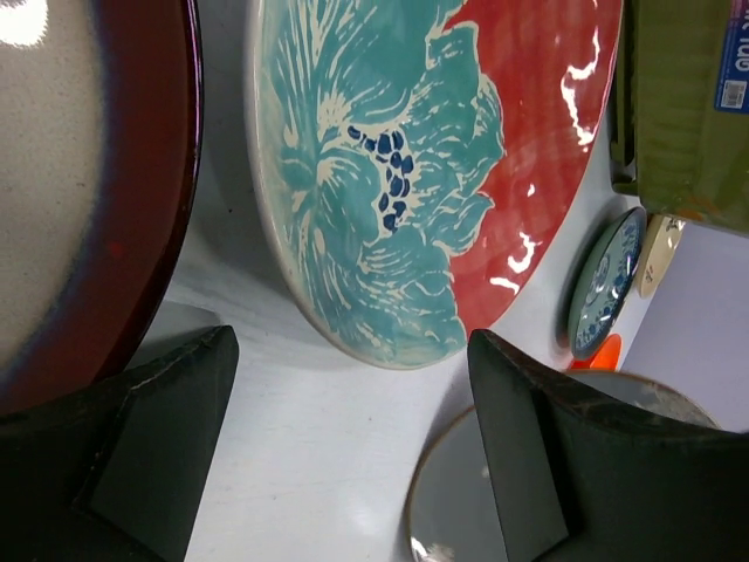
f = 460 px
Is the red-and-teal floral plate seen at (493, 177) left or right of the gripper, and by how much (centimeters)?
right by 6.6
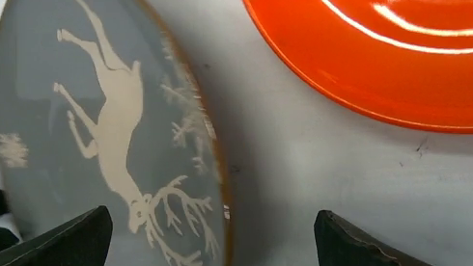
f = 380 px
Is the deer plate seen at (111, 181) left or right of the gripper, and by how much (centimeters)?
left by 5.7
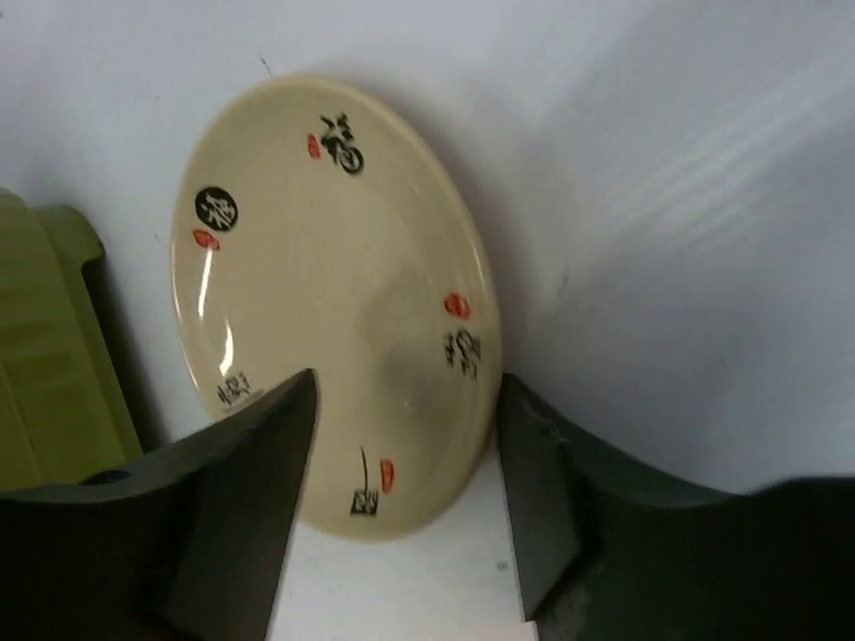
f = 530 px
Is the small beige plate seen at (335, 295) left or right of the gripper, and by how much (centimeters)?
left by 2.4
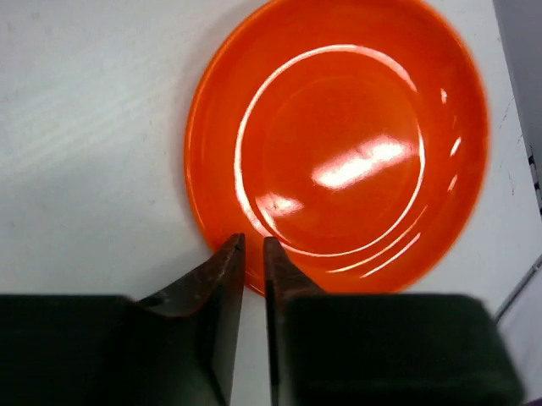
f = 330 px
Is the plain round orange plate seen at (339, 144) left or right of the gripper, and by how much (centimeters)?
right by 4.4
